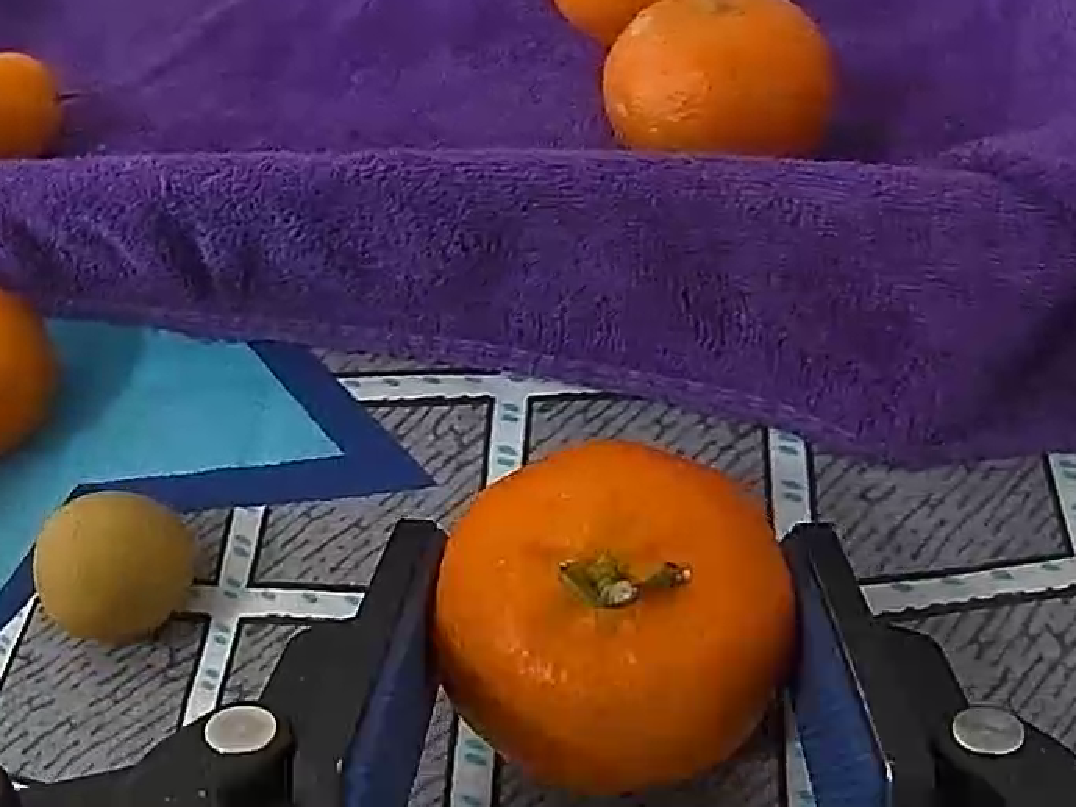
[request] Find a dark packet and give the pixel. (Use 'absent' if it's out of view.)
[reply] absent
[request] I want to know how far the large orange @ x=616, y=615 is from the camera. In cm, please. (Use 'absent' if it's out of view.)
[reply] 9.2
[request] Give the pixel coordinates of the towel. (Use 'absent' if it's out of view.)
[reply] x=441, y=116
